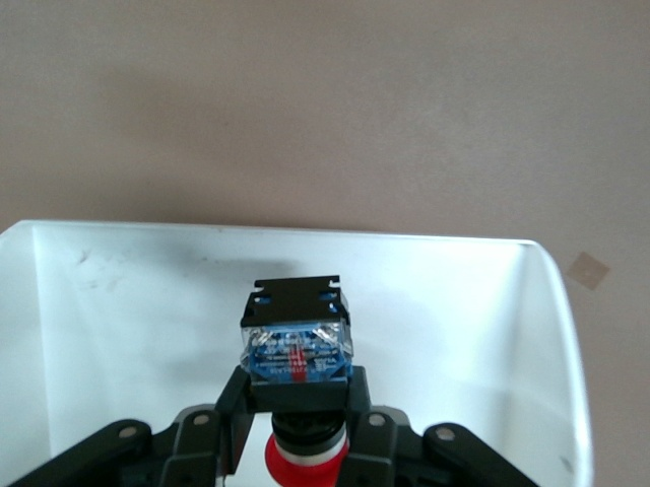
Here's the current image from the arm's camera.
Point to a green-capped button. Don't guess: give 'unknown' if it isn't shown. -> unknown
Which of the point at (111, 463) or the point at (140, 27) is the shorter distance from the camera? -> the point at (111, 463)
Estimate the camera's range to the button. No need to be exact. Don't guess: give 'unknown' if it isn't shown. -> around 13 cm
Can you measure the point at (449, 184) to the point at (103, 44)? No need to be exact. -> around 31 cm
